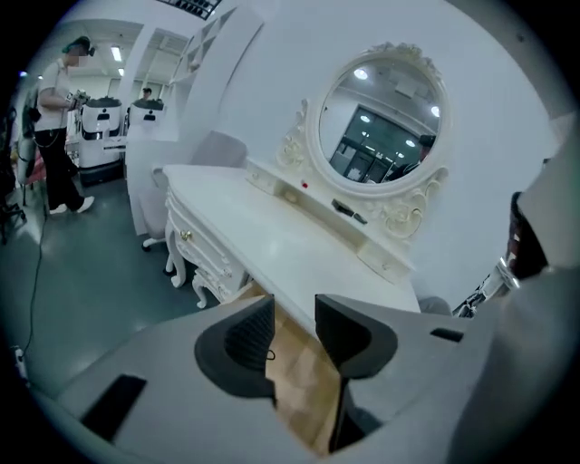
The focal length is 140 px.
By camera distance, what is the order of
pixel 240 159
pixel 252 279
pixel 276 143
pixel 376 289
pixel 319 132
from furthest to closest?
pixel 240 159
pixel 276 143
pixel 319 132
pixel 376 289
pixel 252 279

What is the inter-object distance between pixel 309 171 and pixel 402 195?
1.185 ft

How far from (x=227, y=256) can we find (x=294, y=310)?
0.176 metres

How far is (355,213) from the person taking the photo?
448 mm

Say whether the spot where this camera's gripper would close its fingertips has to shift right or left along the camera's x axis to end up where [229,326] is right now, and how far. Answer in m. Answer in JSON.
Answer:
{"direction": "left", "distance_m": 0.041}

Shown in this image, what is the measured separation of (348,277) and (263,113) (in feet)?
2.794

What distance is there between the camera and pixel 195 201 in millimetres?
294

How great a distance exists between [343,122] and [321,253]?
52.0 cm

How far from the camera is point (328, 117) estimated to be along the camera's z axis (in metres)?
0.469

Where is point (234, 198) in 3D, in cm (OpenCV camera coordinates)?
(-17.6, -9.7, 39.3)

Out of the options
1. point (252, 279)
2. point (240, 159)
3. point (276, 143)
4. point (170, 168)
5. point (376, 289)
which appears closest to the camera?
point (252, 279)

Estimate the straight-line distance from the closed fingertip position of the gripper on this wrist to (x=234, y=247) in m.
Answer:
0.179

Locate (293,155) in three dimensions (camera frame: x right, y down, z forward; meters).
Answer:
(0.005, -0.317, 0.540)

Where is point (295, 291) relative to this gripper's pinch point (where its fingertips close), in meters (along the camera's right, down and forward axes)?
(-0.001, 0.052, 0.113)

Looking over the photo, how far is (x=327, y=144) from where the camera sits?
0.507 meters

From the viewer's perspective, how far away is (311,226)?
46.0cm

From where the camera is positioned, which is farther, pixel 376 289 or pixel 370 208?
pixel 370 208

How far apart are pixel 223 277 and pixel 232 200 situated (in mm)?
215

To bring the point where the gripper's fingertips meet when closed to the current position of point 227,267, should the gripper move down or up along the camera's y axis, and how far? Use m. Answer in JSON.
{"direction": "down", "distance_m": 0.033}

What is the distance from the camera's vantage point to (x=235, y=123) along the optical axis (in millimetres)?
711

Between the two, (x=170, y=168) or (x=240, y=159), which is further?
(x=240, y=159)

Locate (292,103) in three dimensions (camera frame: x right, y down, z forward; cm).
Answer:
(0.1, -59.9, 51.2)

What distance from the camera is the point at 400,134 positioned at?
0.360 metres

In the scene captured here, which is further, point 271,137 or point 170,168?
point 271,137

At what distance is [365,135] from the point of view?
426 mm

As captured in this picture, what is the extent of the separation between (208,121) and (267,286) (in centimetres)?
119.2

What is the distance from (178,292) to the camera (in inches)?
26.93
